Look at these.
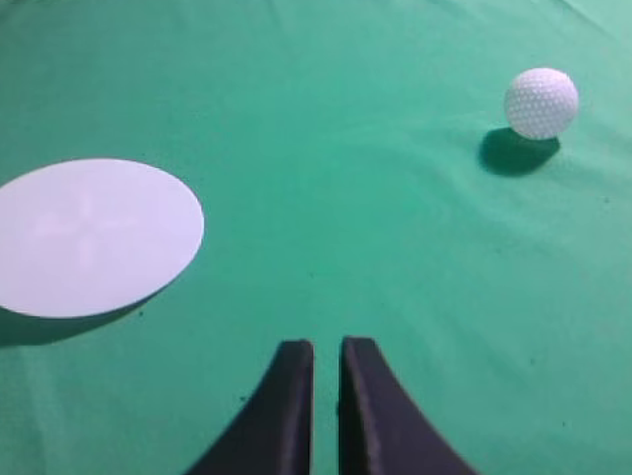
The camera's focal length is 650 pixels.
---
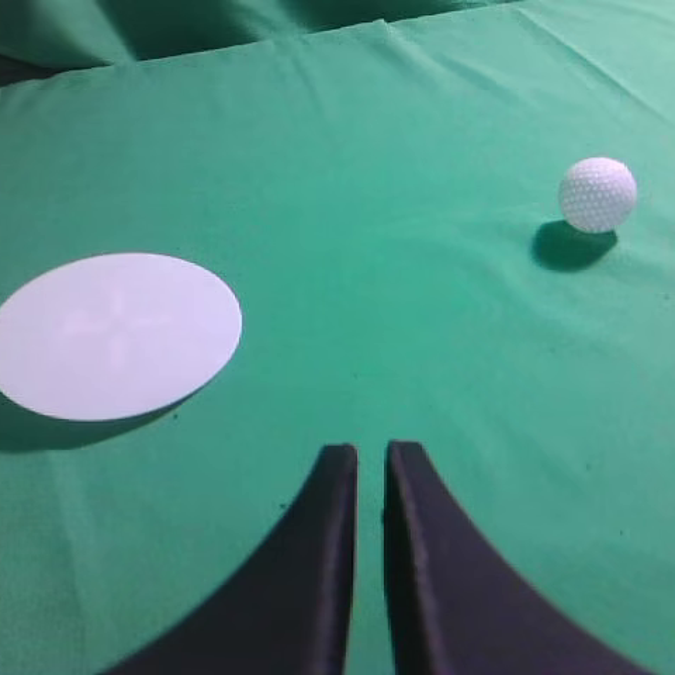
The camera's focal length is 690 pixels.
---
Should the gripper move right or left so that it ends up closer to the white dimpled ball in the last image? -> right
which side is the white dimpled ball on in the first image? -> right
